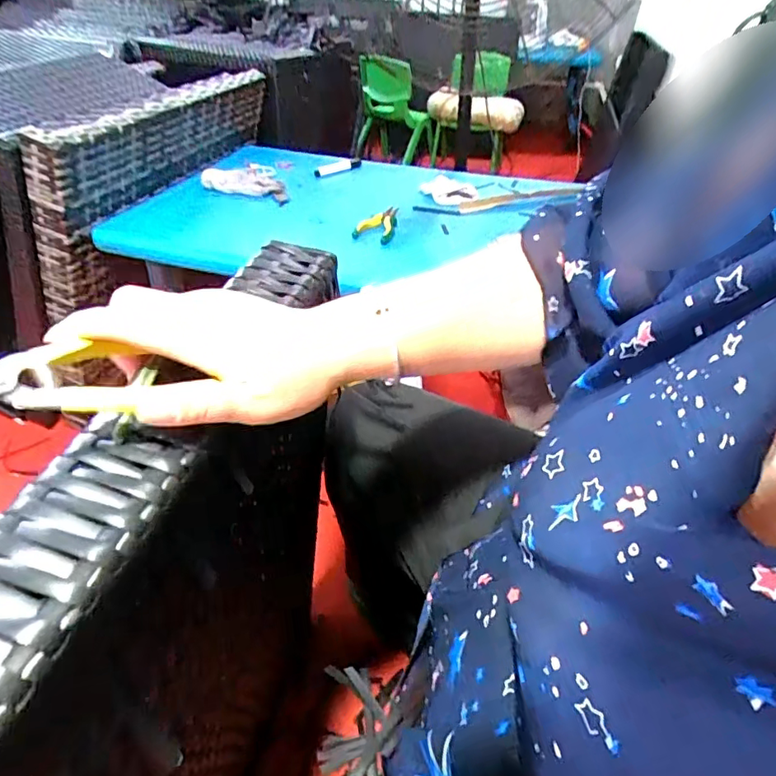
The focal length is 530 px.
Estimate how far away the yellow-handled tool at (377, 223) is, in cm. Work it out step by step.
Edges: (355, 227), (396, 227)
Actual span across the line of sight ≈ 7.7 cm
Apparent span = 396 - 355 = 41 px
Distance = focal length * actual span / apparent span = 530 * 7.7 / 41 = 99.5 cm
